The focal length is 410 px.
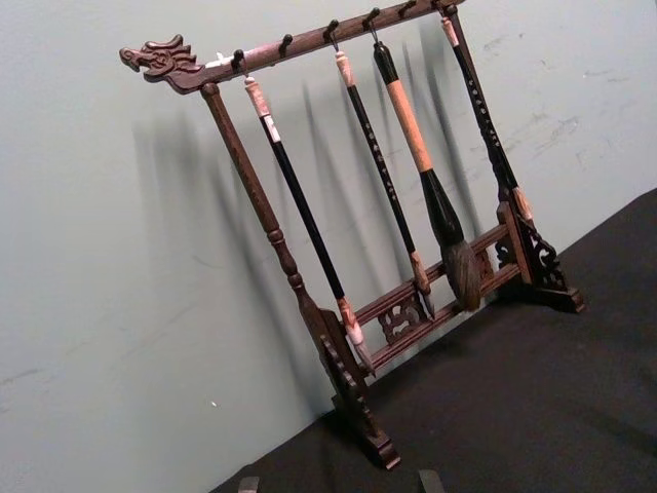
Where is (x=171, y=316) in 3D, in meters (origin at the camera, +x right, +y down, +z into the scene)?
(-0.141, 0.068, 0.360)

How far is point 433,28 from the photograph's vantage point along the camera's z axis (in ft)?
1.534

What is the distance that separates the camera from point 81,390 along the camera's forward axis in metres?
0.347

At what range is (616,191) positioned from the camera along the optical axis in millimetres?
593

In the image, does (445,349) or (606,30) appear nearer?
(445,349)

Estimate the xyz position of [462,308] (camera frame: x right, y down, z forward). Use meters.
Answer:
(0.120, 0.062, 0.365)

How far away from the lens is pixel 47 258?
0.321 meters

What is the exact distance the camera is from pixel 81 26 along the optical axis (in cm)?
32.5

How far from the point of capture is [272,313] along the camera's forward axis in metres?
0.395

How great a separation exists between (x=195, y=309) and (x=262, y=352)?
0.078 meters

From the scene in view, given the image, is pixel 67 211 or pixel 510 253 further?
pixel 510 253

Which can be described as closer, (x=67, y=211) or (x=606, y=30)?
(x=67, y=211)

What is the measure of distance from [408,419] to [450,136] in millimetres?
321

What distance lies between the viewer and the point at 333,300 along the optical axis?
0.429 m

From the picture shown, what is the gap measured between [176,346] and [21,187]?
0.180 metres

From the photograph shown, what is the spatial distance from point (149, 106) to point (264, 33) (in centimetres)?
13.5

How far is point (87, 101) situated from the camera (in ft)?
1.076

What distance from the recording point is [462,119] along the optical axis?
1.611ft

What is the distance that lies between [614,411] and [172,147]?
42.7cm

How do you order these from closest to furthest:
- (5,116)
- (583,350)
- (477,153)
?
(5,116) → (583,350) → (477,153)

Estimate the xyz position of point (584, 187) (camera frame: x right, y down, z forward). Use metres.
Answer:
(0.361, -0.075, 0.569)

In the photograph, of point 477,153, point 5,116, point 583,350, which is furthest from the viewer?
point 477,153

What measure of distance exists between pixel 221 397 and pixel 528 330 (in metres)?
0.320
